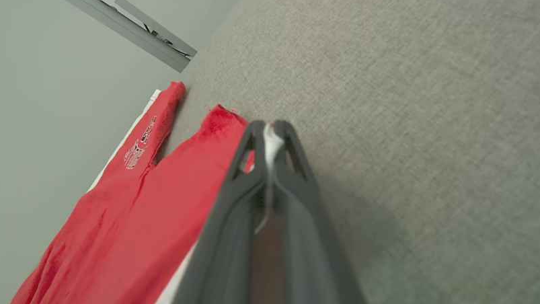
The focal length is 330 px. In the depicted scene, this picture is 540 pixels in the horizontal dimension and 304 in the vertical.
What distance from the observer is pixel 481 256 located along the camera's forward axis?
0.10 metres

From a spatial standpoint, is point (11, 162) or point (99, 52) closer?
point (99, 52)

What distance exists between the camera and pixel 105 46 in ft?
2.17

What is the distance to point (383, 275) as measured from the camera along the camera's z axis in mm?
119

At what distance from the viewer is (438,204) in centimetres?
11.4

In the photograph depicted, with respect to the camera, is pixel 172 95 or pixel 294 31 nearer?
pixel 294 31

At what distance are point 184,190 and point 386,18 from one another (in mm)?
157

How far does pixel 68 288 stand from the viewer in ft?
0.89

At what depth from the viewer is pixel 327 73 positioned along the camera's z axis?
0.18 meters

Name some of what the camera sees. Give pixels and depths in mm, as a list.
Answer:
- garment [127, 238]: 228 mm

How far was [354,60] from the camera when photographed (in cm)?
16.9

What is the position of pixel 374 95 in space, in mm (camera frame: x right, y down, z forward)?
(48, -26, 151)

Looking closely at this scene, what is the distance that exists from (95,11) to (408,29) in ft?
2.15

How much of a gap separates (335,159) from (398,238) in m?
0.04

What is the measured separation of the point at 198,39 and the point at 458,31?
64.1cm

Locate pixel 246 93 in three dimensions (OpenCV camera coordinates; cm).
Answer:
(-1.7, -4.3, 23.5)

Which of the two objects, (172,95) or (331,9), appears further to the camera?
(172,95)

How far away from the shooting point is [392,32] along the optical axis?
6.26 inches
